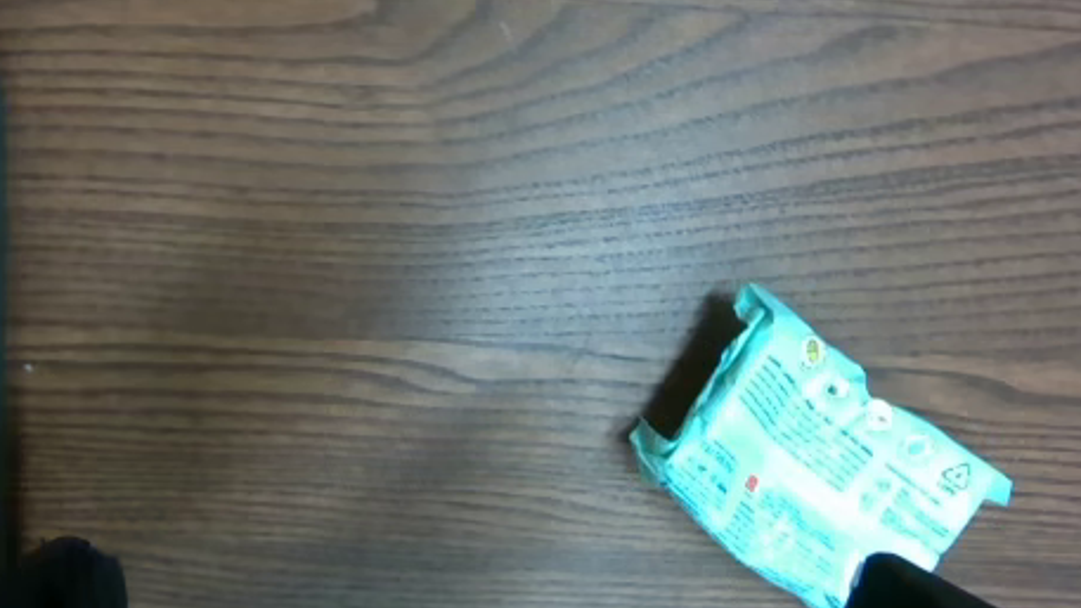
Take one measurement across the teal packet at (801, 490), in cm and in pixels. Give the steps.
Actual size ~ 6.8 cm
Opposite edges: (745, 562), (873, 398)
Apparent size = sqrt((873 - 745)**2 + (562 - 398)**2) = 208 px
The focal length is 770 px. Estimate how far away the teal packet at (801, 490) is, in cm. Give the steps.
Distance from the camera = focal length * actual size / apparent size = 770 * 6.8 / 208 = 25.2 cm
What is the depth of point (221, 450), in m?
0.264
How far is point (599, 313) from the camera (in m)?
0.270
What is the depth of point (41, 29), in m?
0.261
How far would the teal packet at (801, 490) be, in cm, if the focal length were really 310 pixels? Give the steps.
Distance from the camera = focal length * actual size / apparent size = 310 * 6.8 / 208 = 10.1 cm
